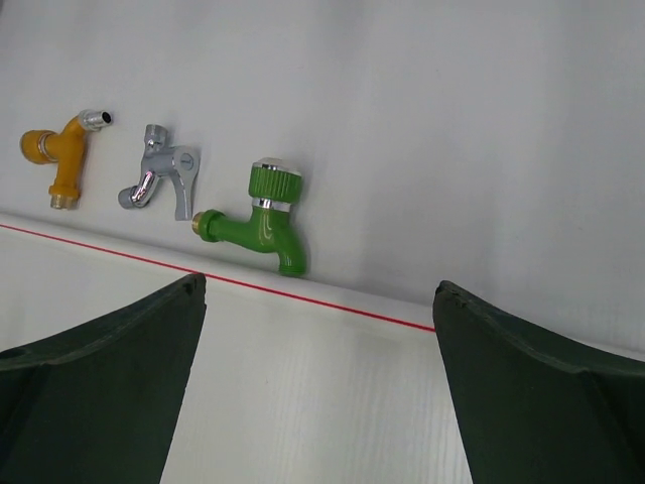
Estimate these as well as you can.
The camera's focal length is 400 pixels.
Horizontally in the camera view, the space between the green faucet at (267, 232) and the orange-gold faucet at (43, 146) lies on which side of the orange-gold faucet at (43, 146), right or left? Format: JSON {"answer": "right"}
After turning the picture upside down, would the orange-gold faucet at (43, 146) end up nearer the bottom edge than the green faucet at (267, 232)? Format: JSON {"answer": "yes"}
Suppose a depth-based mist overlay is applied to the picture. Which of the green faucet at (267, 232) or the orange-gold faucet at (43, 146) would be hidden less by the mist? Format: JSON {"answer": "the green faucet"}
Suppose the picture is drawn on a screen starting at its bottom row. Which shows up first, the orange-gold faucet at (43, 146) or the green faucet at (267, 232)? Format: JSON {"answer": "the green faucet"}
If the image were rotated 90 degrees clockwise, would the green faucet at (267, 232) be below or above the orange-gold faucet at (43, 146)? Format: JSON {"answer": "below"}
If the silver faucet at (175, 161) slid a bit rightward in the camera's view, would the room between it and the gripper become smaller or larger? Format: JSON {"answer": "smaller"}
